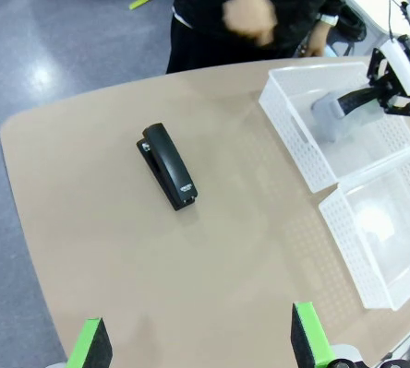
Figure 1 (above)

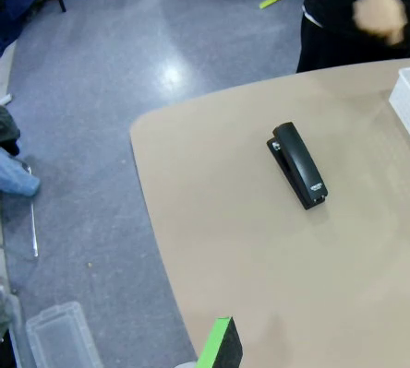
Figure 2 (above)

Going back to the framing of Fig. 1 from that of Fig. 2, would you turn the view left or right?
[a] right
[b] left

[a] right

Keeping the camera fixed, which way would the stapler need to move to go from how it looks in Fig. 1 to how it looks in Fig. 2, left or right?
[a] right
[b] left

[a] right

